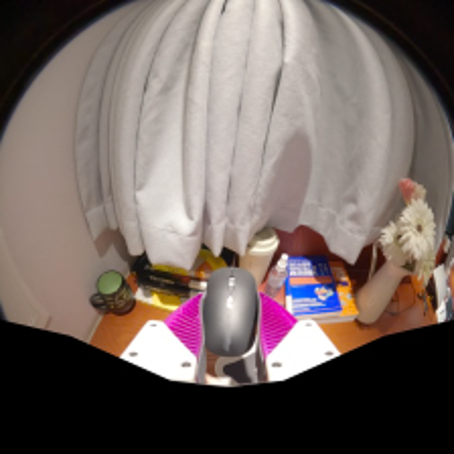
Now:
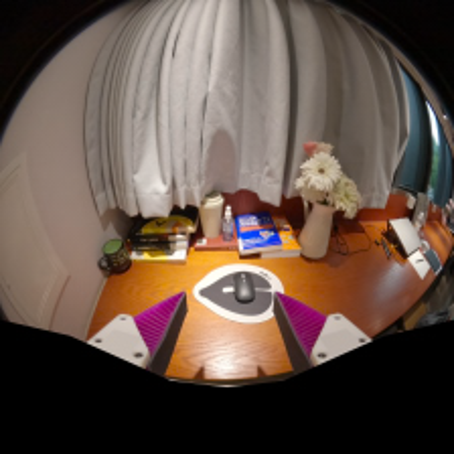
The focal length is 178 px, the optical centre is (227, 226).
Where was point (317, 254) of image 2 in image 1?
[371, 318]
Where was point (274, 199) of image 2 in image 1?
[352, 254]
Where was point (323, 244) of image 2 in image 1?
[381, 307]
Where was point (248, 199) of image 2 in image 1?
[305, 238]
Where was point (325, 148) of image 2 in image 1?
[420, 193]
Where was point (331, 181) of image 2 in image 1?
[428, 247]
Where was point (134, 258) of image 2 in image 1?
[140, 299]
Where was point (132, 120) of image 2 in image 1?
[142, 95]
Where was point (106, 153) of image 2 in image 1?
[105, 148]
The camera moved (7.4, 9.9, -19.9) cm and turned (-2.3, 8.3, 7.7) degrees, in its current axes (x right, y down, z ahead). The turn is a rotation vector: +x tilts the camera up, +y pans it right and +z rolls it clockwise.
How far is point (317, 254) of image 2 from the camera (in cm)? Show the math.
In image 1: (371, 318)
Lens distortion: too large to triangulate
Estimated depth ≈ 58.4 cm
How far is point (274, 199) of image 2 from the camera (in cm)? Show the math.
In image 1: (352, 254)
Lens distortion: too large to triangulate
Estimated depth ≈ 53.8 cm
